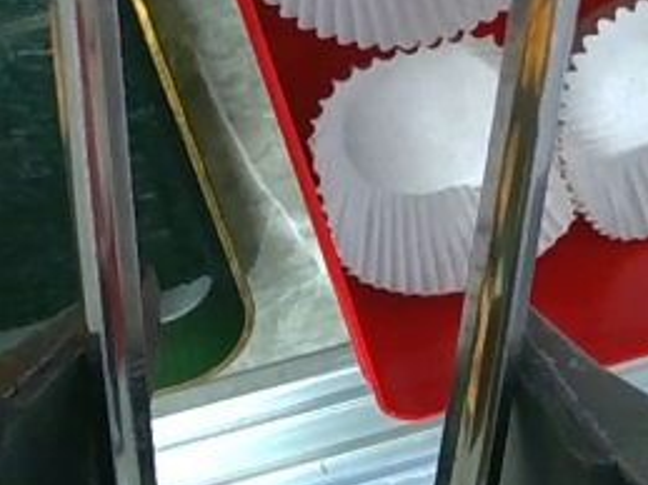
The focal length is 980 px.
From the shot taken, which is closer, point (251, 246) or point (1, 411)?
point (1, 411)

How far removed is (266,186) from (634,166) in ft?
0.34

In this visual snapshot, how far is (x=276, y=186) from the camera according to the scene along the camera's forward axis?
281 mm

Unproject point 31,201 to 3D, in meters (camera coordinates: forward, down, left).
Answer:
(0.268, -0.011, 0.079)

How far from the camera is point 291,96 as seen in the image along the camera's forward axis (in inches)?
9.02

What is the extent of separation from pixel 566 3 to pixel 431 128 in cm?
15.5

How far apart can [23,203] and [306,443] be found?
14.7 centimetres

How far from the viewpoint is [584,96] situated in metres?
0.24

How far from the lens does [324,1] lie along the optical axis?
21.5 cm

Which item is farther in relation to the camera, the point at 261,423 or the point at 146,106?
the point at 261,423

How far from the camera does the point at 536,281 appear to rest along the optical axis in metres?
0.28

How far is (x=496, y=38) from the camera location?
9.00 inches

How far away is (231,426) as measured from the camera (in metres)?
0.35

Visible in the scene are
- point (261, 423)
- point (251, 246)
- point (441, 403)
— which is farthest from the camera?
point (261, 423)

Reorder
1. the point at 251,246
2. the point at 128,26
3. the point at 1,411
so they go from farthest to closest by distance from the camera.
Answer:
the point at 251,246 > the point at 128,26 > the point at 1,411

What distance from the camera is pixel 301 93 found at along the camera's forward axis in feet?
0.75

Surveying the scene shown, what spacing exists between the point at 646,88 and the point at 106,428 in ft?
0.59

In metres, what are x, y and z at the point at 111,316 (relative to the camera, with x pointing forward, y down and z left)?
(0.123, 0.009, 0.026)

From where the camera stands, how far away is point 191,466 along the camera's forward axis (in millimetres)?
361

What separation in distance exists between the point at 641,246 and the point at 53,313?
174mm

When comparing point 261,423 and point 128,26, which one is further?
point 261,423

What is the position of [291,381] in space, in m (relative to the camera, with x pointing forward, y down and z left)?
(0.340, 0.047, 0.011)

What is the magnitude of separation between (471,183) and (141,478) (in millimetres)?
165
